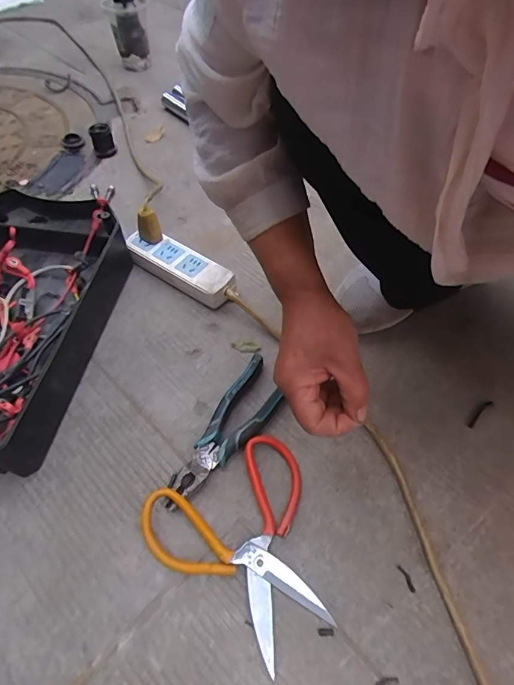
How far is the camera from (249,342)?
549 mm

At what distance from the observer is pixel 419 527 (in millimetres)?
419

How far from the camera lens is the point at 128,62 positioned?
100.5cm

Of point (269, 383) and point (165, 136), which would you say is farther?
point (165, 136)

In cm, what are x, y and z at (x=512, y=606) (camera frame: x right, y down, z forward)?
(23.9, 24.7, 38.9)

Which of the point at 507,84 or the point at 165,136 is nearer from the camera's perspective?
the point at 507,84

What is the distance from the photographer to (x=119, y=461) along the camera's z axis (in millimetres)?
465

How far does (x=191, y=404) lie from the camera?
19.76 inches

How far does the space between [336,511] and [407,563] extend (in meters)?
0.08

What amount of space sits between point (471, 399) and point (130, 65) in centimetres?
105.0

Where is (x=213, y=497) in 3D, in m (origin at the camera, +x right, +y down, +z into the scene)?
(-0.046, 0.164, 0.446)

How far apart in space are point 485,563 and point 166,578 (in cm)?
30.8

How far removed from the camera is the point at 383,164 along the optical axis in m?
0.23

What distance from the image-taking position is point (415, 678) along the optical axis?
36.0 cm

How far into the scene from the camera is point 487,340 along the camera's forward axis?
1.854 feet

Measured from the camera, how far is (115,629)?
0.38m

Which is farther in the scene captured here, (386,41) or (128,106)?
(128,106)

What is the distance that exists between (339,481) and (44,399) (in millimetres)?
324

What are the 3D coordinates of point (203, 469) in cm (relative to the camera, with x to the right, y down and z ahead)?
(-5.6, 13.3, 44.4)

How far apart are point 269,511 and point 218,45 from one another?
0.40 metres

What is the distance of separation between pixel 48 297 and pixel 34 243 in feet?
0.30

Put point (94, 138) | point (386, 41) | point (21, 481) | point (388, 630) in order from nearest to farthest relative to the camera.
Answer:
point (386, 41) < point (388, 630) < point (21, 481) < point (94, 138)

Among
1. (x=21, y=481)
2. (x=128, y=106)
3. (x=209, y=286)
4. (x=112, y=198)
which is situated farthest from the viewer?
(x=128, y=106)
